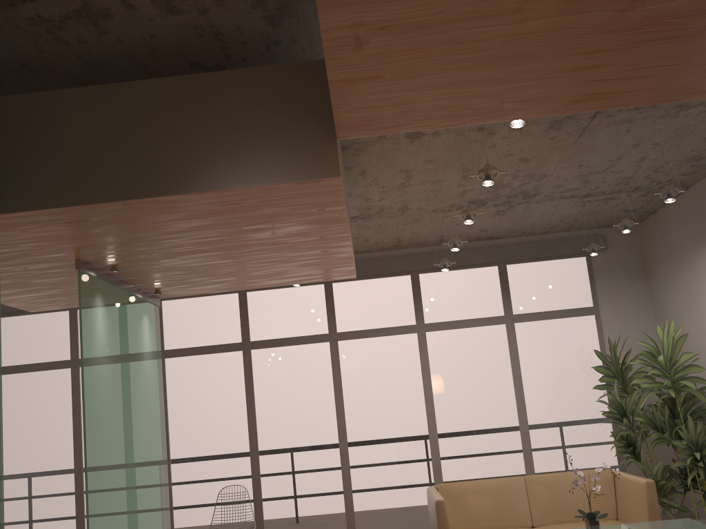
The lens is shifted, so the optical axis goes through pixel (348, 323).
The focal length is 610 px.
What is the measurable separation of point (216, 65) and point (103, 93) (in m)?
0.60

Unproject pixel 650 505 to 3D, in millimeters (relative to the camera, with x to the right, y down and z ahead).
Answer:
(2423, 1466, 4887)

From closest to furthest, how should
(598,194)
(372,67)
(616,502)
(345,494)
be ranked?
(372,67) < (616,502) < (598,194) < (345,494)

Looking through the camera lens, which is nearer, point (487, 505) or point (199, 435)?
point (487, 505)

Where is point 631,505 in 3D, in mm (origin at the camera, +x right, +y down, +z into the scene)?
(2397, 1540, 5152)

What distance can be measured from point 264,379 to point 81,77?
14.4ft

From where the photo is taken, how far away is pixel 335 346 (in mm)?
7044

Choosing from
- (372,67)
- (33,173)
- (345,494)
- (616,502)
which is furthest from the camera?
(345,494)

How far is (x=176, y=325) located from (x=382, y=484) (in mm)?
3023

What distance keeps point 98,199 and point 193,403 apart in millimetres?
4582

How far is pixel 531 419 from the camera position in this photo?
22.4ft

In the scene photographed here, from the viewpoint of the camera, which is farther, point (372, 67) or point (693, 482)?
point (693, 482)

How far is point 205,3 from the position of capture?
2654 mm

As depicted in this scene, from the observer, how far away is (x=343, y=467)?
685cm

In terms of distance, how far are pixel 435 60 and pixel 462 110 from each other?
437 millimetres

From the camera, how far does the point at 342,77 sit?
7.31ft

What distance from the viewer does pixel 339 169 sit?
2721mm

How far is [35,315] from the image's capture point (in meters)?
7.27

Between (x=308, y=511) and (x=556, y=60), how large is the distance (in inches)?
222

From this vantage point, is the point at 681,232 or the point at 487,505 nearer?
the point at 487,505

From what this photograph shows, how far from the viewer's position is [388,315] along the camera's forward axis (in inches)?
278

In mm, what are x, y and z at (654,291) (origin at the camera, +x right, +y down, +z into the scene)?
(3447, -367, 6853)

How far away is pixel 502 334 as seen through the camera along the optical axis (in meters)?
6.98
